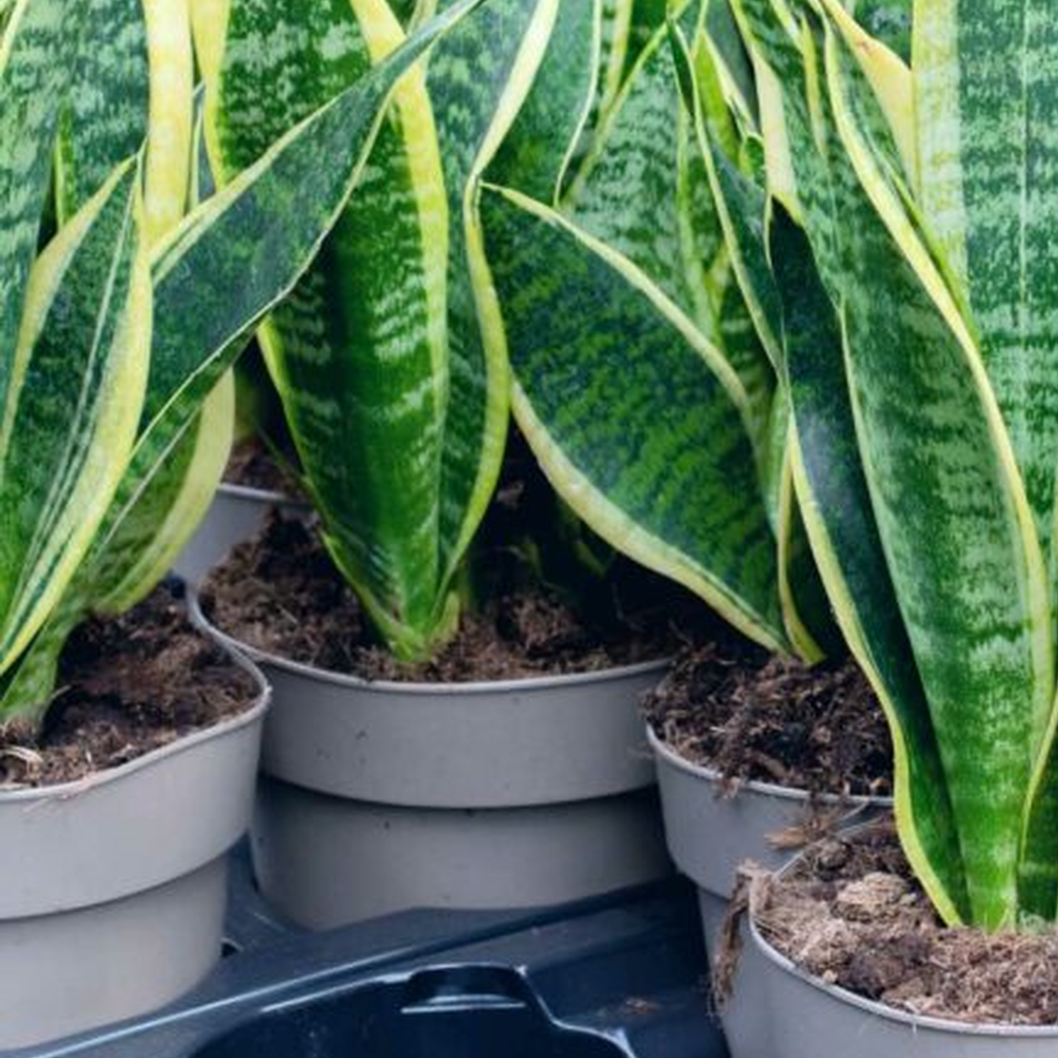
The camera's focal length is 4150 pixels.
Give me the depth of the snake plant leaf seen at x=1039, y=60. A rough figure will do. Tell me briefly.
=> 91 centimeters.
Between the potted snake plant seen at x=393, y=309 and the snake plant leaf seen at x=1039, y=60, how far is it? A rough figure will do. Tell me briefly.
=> Close to 20 centimeters.
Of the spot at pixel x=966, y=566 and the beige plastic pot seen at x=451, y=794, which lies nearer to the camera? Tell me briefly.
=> The spot at pixel x=966, y=566 sits closer.
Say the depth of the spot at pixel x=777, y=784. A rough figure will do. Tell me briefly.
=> 102 centimeters or so.
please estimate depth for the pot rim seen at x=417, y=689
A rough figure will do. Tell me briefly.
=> About 109 centimeters.
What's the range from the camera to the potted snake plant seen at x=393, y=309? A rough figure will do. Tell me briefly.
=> 104 centimeters, roughly.
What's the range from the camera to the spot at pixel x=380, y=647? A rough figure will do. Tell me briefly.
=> About 113 centimeters.
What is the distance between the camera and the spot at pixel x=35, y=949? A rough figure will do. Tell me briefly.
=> I'd say 104 centimeters.
